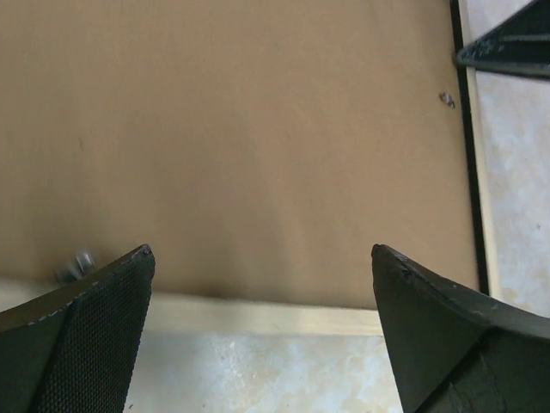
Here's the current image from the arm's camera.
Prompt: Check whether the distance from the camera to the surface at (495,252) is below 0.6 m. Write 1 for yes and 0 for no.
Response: 1

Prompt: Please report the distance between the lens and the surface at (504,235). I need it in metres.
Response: 0.358

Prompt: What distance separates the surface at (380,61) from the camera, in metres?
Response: 0.296

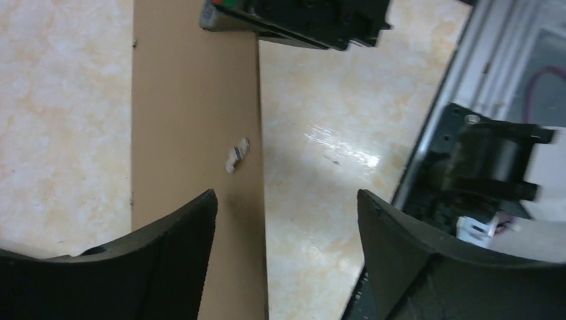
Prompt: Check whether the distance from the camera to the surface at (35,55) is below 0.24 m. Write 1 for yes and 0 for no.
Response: 0

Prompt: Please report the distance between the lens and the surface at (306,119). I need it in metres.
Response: 0.383

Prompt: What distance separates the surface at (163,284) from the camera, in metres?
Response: 0.083

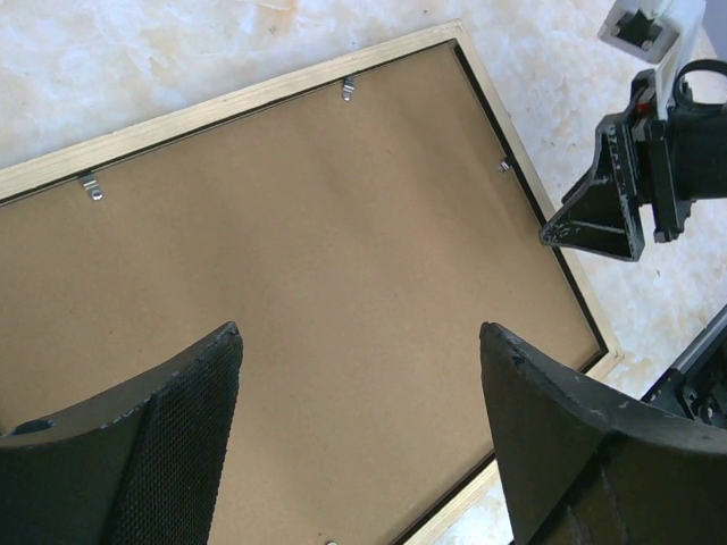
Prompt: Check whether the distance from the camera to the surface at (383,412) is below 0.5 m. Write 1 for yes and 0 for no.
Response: 1

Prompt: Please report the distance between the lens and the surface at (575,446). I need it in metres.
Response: 0.083

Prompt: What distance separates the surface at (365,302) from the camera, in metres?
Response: 0.362

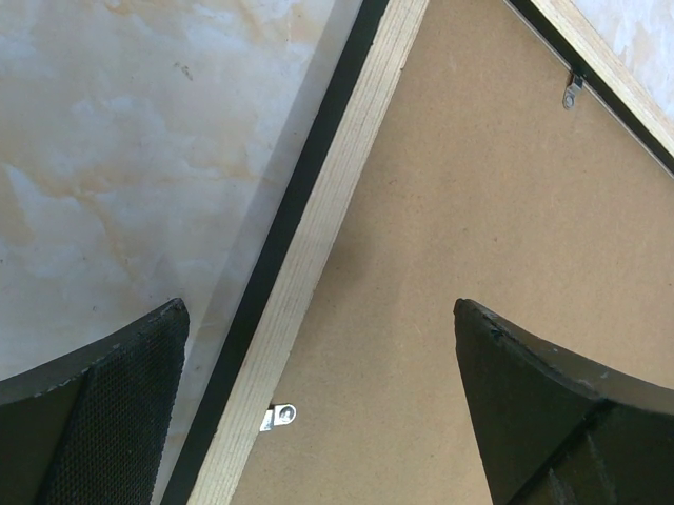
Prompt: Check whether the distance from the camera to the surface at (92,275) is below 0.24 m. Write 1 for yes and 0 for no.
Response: 1

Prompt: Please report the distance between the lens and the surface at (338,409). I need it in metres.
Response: 0.189

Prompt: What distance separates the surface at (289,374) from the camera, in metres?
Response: 0.175

